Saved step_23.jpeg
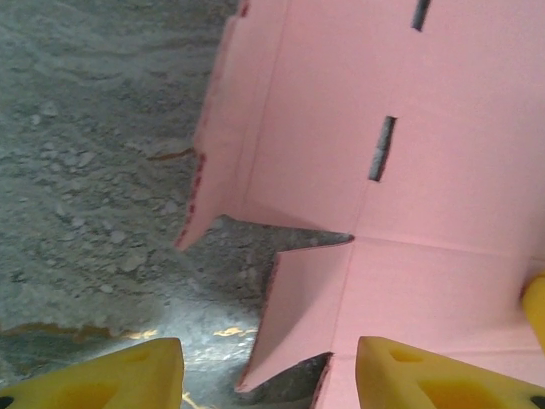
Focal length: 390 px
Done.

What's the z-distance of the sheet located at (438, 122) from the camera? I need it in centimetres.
13 cm
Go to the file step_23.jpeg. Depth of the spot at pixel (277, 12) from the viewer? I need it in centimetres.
10 cm
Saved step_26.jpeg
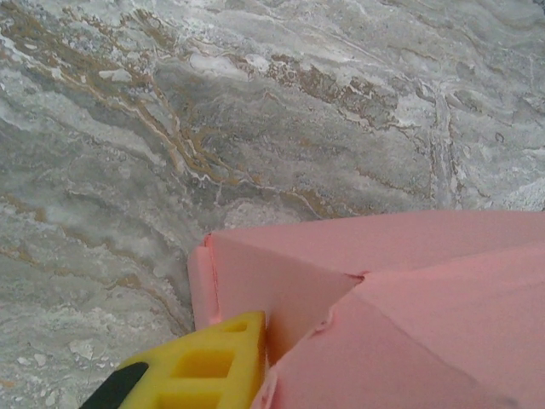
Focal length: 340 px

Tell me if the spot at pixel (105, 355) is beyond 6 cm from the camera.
yes
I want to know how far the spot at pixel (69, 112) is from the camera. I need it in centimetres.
17 cm
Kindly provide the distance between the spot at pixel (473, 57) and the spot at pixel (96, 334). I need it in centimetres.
43 cm
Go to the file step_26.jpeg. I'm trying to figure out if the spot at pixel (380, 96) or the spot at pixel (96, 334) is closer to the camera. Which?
the spot at pixel (96, 334)
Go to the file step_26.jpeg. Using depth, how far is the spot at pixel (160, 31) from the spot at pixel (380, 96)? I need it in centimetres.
18 cm
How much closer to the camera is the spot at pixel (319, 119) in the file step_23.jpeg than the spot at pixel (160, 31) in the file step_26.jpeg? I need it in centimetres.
10 cm
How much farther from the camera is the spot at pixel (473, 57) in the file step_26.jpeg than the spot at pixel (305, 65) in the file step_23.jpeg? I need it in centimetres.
26 cm
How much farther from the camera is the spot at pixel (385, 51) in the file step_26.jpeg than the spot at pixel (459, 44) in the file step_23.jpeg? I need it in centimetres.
17 cm
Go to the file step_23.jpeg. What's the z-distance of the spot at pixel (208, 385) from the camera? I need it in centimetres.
11 cm
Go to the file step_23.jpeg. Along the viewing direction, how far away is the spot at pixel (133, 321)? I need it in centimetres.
10 cm
